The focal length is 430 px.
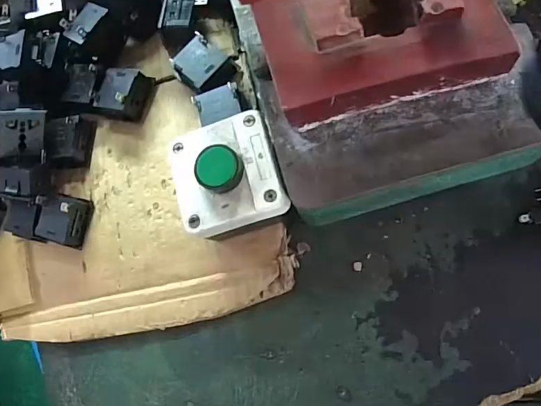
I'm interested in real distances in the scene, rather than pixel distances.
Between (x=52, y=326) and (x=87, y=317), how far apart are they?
40 millimetres

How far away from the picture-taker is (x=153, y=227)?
0.321 meters

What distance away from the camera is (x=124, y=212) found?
0.328 m

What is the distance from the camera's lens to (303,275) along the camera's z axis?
30.1 centimetres

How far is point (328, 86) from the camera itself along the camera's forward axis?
0.216 m

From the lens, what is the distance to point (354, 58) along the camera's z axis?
216 mm

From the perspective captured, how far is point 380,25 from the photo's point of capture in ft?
0.770

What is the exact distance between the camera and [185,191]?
0.889ft

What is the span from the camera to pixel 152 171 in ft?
1.086

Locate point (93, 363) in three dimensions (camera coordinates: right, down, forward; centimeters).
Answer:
(-14.7, 13.1, 31.4)

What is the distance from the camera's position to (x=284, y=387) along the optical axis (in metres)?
0.288

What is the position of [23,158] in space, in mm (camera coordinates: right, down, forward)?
(-203, -41, 308)

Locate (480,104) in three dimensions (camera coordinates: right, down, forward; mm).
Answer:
(129, -63, 235)
